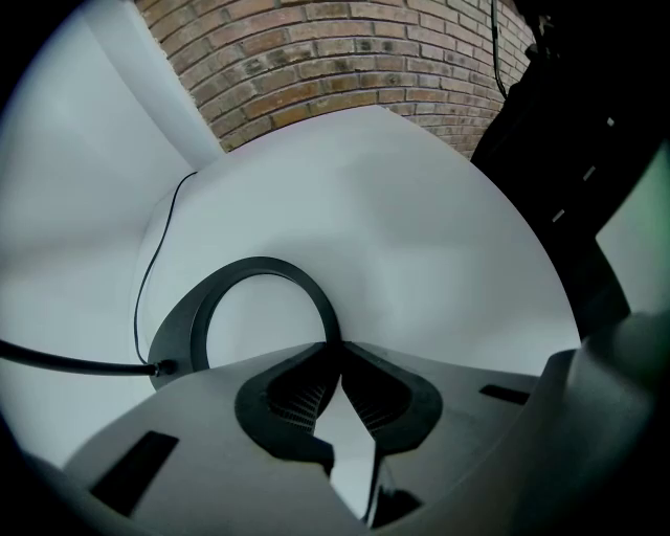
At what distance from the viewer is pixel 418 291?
0.10 metres

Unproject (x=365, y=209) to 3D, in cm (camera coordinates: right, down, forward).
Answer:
(2.9, -5.2, 13.6)

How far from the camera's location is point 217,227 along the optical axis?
16.0 cm

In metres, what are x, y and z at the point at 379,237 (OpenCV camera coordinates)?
(0.038, -0.025, 0.124)

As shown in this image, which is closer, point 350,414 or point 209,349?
point 350,414

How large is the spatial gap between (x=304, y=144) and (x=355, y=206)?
15.5cm

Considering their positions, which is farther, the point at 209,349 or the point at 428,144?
the point at 428,144

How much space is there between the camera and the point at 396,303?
103 mm

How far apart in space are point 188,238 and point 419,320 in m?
0.27

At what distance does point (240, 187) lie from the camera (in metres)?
0.18

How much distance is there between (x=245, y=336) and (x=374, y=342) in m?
0.10

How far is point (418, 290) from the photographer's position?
104 millimetres

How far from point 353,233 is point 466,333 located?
0.11 metres

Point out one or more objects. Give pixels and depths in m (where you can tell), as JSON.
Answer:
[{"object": "thick black cable", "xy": [63, 361]}, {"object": "thinner black wire", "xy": [147, 272]}, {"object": "plain white worktop", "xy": [419, 230], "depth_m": 0.121}]

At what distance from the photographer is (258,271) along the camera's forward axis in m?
0.12

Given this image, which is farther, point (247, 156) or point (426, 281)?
point (247, 156)

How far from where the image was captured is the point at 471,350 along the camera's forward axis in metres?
0.08

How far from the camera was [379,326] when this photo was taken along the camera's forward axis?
0.326 feet
